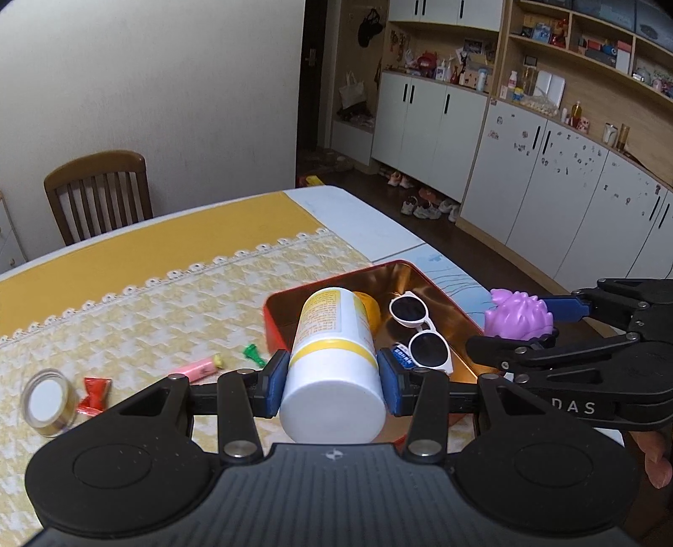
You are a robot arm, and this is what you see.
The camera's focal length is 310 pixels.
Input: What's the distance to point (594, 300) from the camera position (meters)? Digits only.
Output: 0.148
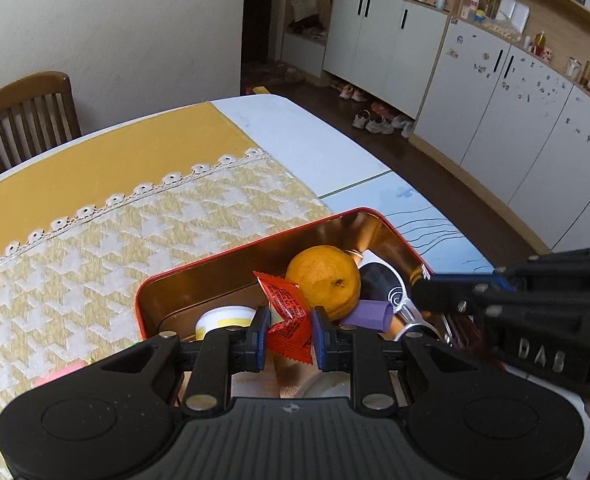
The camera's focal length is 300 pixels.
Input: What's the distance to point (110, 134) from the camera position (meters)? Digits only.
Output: 0.363
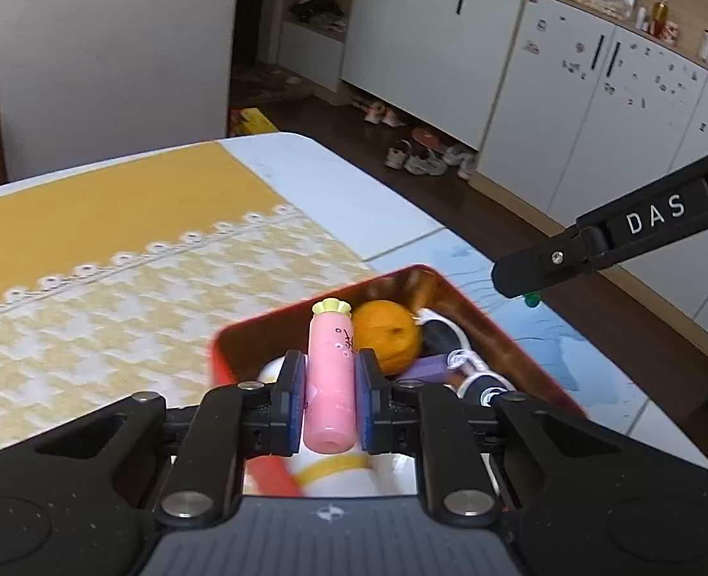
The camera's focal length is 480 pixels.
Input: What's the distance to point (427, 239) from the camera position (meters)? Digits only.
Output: 0.511
